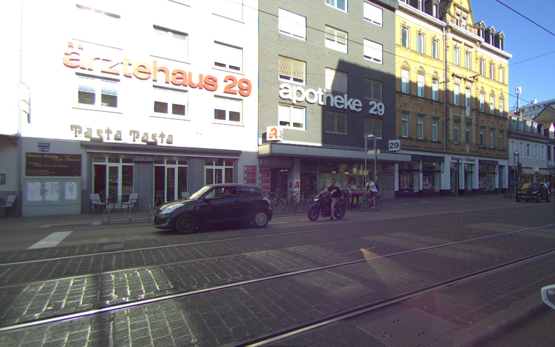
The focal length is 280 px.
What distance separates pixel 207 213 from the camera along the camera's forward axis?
863 cm

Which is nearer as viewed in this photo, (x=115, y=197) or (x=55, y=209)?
(x=55, y=209)

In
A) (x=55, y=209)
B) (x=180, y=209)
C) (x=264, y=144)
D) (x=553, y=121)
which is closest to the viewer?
(x=180, y=209)

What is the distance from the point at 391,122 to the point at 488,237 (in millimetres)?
18771

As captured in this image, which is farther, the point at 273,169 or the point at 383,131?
the point at 383,131

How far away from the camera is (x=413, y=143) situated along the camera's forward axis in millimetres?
26126

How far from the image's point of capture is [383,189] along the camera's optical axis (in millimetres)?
23974

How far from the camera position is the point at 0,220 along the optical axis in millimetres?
10323

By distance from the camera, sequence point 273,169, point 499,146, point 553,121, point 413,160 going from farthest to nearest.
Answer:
point 553,121
point 499,146
point 413,160
point 273,169

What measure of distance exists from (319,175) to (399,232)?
45.2 feet

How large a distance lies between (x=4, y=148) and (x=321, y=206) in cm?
1354

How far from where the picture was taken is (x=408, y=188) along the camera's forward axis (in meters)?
30.0

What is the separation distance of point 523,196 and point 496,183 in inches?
531

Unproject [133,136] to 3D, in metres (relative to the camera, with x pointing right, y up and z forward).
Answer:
(-7.39, 1.90, 14.36)

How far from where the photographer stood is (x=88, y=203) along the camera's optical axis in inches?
530

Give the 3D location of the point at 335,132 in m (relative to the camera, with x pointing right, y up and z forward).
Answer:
(4.15, 3.11, 21.17)

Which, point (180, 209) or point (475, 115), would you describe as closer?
point (180, 209)

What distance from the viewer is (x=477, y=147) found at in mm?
31996

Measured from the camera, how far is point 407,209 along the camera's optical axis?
15114 millimetres

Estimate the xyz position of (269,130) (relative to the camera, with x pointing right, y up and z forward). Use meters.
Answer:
(-0.59, 2.65, 17.38)

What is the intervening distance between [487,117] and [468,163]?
21.3 ft

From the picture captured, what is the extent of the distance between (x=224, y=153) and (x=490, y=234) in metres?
13.1

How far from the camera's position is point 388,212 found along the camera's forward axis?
43.8ft
